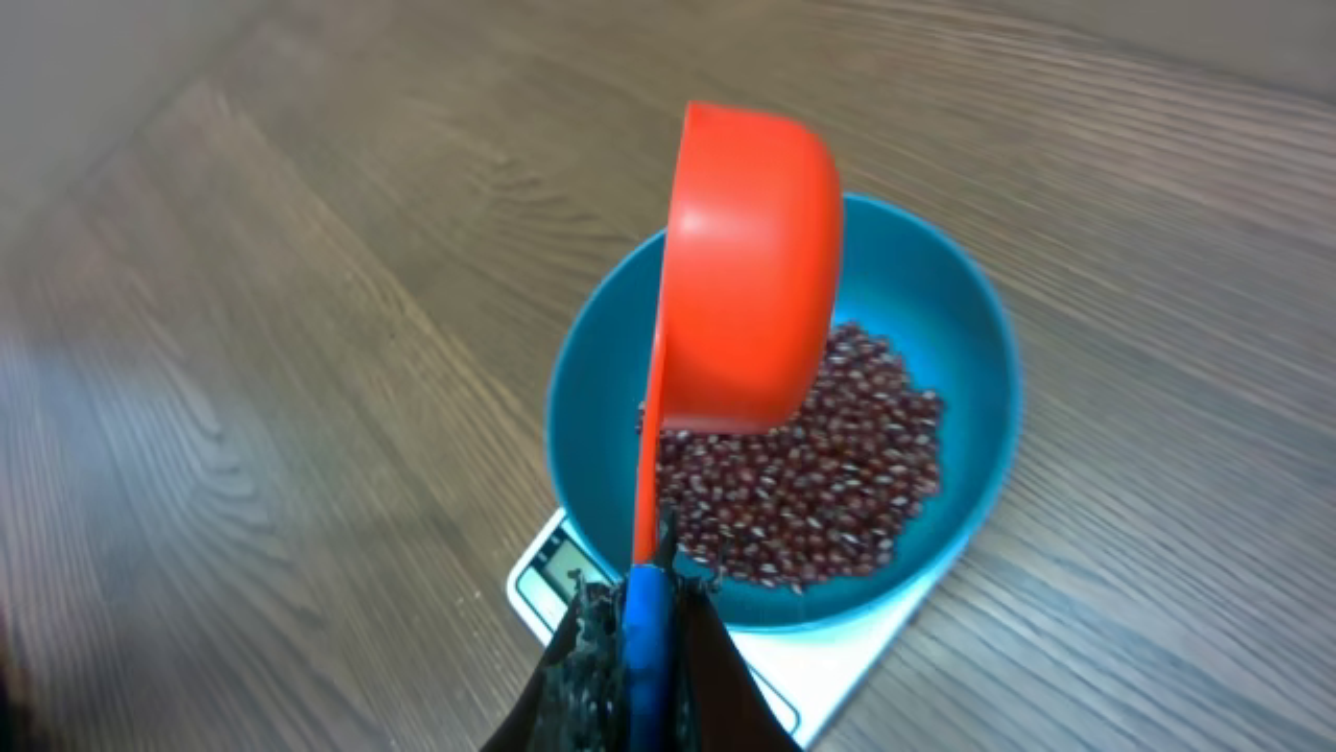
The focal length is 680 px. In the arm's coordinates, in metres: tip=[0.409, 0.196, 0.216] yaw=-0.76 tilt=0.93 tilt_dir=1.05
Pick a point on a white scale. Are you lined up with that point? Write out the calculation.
White scale: at (808, 665)
Where the gripper would land if it went straight down: (813, 680)
Error right in the image ≈ -0.001 m
Error up in the image ≈ 0.006 m
Image right, in the arm's axes = (cos(yaw), sin(yaw)) = (cos(-0.76), sin(-0.76)) = (0.725, -0.689)
Image up, in the arm's axes = (-sin(yaw), cos(yaw)) = (0.689, 0.725)
Move = error right × image right + error up × image up = -0.001 × (0.725, -0.689) + 0.006 × (0.689, 0.725) = (0.003, 0.005) m
Target = tip + move = (0.409, 0.196) + (0.003, 0.005) = (0.412, 0.201) m
Length of the move = √(0.003² + 0.005²) = 0.006 m
Lined up (within 0.02 m)? 0.006 < 0.02, so yes
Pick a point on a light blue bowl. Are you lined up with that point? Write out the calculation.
Light blue bowl: at (915, 291)
Where the gripper would land if it went straight down: (813, 680)
Error right in the image ≈ 0.057 m
Error up in the image ≈ 0.139 m
Image right, in the arm's axes = (cos(yaw), sin(yaw)) = (cos(-0.76), sin(-0.76)) = (0.725, -0.689)
Image up, in the arm's axes = (-sin(yaw), cos(yaw)) = (0.689, 0.725)
Move = error right × image right + error up × image up = 0.057 × (0.725, -0.689) + 0.139 × (0.689, 0.725) = (0.137, 0.062) m
Target = tip + move = (0.409, 0.196) + (0.137, 0.062) = (0.546, 0.258) m
Length of the move = √(0.137² + 0.062²) = 0.150 m
Lined up (within 0.02 m)? 0.150 ≥ 0.02, so no
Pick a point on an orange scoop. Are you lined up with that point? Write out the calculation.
Orange scoop: at (748, 280)
Where the gripper would land if it went straight down: (813, 680)
Error right in the image ≈ 0.013 m, ignoring height (the point only appears left of the landing spot because of the viewpoint)
Error up in the image ≈ 0.061 m
Image right, in the arm's axes = (cos(yaw), sin(yaw)) = (cos(-0.76), sin(-0.76)) = (0.725, -0.689)
Image up, in the arm's axes = (-sin(yaw), cos(yaw)) = (0.689, 0.725)
Move = error right × image right + error up × image up = 0.013 × (0.725, -0.689) + 0.061 × (0.689, 0.725) = (0.051, 0.035) m
Target = tip + move = (0.409, 0.196) + (0.051, 0.035) = (0.460, 0.231) m
Length of the move = √(0.051² + 0.035²) = 0.062 m
Lined up (within 0.02 m)? 0.062 ≥ 0.02, so no
